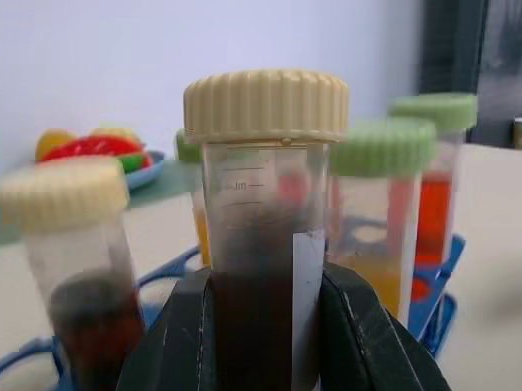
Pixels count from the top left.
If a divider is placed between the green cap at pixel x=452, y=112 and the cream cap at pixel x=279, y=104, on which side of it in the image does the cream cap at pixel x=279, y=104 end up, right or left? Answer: left
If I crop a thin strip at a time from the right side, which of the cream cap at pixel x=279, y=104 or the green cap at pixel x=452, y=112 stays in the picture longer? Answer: the cream cap
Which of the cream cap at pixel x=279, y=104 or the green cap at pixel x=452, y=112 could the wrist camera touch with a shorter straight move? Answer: the cream cap
